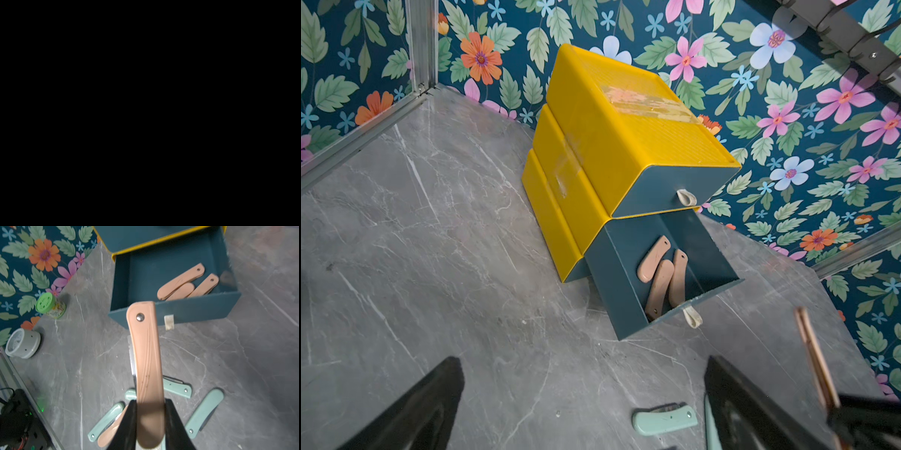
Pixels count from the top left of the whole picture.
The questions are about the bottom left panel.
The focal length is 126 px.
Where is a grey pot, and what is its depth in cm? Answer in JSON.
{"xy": [22, 342], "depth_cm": 37.3}
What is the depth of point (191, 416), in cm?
24.0
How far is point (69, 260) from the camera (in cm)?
52.3
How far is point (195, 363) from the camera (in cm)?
26.9
